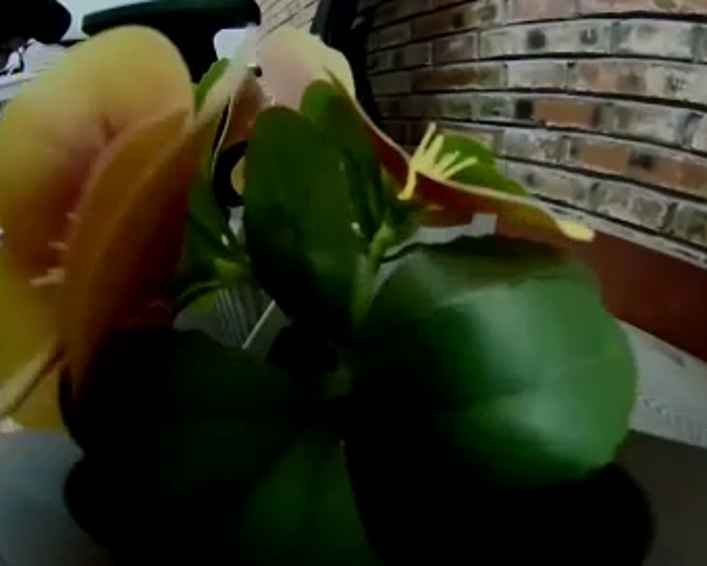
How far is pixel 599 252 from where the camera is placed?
207 millimetres

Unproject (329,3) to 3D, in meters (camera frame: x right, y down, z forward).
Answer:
(-0.039, -0.450, 0.395)

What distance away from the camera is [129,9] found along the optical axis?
0.813 ft

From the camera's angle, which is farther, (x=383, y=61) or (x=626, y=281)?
(x=383, y=61)

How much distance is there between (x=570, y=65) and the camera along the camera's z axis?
356mm

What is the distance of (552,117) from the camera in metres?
0.42

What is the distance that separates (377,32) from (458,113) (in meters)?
0.34

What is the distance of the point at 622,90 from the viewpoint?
0.31 metres

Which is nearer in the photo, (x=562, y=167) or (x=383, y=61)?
(x=562, y=167)

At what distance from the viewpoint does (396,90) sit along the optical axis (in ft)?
2.23

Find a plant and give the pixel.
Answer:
[491, 358]

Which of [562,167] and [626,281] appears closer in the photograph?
[626,281]

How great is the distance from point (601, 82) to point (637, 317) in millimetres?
372

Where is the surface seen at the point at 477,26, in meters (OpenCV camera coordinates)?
(0.234, -0.469, 0.450)

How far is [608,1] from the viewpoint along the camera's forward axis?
0.875ft

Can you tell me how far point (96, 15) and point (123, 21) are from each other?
0.04 meters

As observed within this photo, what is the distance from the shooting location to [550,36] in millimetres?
360

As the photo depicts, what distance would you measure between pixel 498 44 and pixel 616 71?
0.704ft
